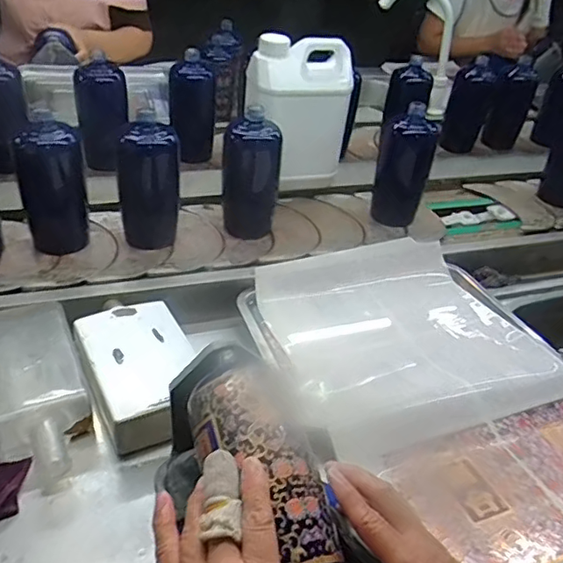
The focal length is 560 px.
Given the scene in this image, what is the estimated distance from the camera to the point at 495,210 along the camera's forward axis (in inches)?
39.76

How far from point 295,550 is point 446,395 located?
307 millimetres

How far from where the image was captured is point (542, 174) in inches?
44.39

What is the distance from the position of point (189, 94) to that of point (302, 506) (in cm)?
78.8

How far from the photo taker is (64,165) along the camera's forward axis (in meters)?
0.71

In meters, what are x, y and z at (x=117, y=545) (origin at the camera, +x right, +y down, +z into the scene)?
(-0.135, 0.219, 0.462)

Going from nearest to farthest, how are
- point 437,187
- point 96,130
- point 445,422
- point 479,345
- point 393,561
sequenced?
point 393,561 < point 445,422 < point 479,345 < point 96,130 < point 437,187

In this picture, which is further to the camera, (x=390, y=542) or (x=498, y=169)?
(x=498, y=169)

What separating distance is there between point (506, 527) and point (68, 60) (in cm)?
119.6

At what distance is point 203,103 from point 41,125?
361 millimetres

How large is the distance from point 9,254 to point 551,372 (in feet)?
2.29

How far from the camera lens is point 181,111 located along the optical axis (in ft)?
3.29

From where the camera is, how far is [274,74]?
84.0cm

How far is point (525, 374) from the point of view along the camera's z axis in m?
0.63

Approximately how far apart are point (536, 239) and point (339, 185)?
0.33 meters

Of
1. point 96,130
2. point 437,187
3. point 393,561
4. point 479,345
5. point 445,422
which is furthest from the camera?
point 437,187

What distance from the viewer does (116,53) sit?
1508 mm

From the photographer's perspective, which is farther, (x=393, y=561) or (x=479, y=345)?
(x=479, y=345)

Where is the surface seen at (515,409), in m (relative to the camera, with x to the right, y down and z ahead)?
(0.254, 0.139, 0.608)

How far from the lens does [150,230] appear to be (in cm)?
79.3

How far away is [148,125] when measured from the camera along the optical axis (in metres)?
0.72

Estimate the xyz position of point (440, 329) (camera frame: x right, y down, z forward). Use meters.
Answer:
(0.206, 0.062, 0.723)

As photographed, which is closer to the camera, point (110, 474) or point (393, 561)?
point (393, 561)
